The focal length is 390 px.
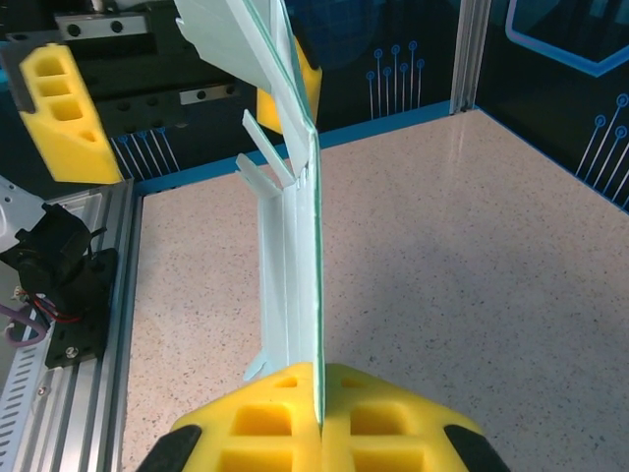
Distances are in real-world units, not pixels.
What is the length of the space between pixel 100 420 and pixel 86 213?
0.427 metres

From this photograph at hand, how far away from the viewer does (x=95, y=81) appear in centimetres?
20.3

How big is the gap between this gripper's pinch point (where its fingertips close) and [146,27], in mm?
204

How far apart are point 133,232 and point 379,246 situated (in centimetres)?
41.9

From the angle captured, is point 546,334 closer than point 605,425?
No

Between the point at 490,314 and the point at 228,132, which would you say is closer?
the point at 490,314

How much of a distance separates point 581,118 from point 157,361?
2.325ft

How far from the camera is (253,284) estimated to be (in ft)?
1.748

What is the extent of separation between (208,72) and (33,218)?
334 millimetres

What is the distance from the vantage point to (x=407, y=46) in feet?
2.510

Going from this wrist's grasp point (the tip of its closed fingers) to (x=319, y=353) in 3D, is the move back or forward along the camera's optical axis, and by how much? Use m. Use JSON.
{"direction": "back", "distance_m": 0.020}

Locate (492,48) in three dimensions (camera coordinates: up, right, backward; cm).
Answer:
(37.6, 34.8, -74.9)

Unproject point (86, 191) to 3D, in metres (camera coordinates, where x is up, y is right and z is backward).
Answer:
(0.097, -0.457, -0.762)

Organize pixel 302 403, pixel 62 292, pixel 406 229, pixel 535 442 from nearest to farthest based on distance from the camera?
pixel 302 403 < pixel 535 442 < pixel 62 292 < pixel 406 229

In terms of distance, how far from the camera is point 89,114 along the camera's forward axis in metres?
0.159

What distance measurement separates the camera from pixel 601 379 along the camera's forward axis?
386 mm

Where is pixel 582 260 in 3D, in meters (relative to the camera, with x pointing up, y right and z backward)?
(-0.026, 0.346, -0.494)

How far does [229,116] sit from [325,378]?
0.748 metres

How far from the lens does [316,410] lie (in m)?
0.067

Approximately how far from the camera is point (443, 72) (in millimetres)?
822

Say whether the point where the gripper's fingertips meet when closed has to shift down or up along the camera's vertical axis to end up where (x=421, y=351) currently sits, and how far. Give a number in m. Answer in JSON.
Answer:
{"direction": "down", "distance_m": 0.091}

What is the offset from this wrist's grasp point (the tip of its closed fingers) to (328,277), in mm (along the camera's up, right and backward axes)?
(-17, 16, -435)

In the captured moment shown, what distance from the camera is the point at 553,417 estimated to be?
1.201 feet

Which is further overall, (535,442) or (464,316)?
(464,316)

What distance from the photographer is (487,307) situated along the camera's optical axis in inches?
18.20

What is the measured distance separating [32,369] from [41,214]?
19.8cm

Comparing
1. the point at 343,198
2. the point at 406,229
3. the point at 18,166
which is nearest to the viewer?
the point at 406,229
